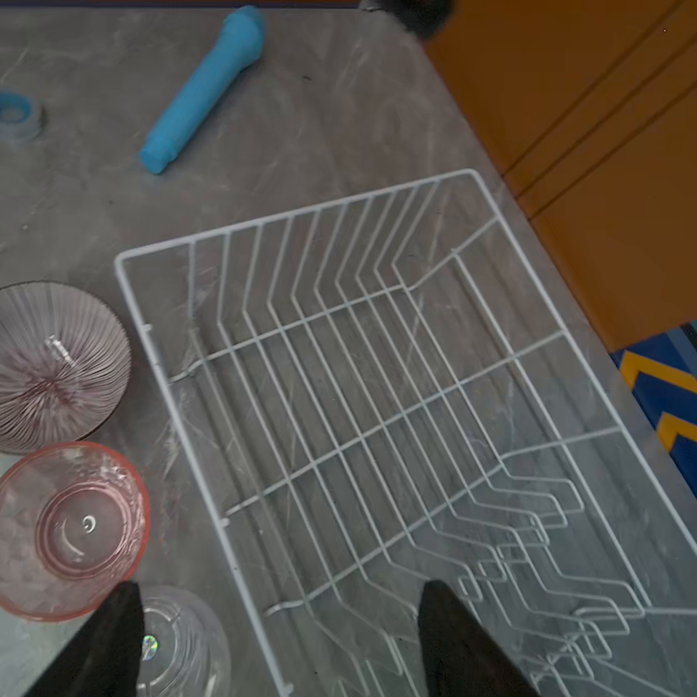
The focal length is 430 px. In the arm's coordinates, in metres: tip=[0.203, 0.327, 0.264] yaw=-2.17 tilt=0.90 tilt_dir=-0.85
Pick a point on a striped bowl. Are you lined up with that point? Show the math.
Striped bowl: pixel (31, 367)
Going straight down, the gripper lands at: (182, 564)
Offset right in the picture ≈ -0.127 m
Offset up in the picture ≈ 0.134 m
Picture right, in the arm's axes = (cos(yaw), sin(yaw)) = (cos(-2.17), sin(-2.17)) = (-0.564, -0.826)
Picture up, in the arm's axes = (-sin(yaw), cos(yaw)) = (0.826, -0.564)
Move = offset right × picture right + offset up × picture up = -0.127 × (-0.564, -0.826) + 0.134 × (0.826, -0.564) = (0.182, 0.029) m
Goal = tip + move = (0.203, 0.327) + (0.182, 0.029) = (0.385, 0.356) m
Length of the move = √(0.182² + 0.029²) = 0.184 m
Lined up (within 0.02 m)? 0.184 ≥ 0.02, so no
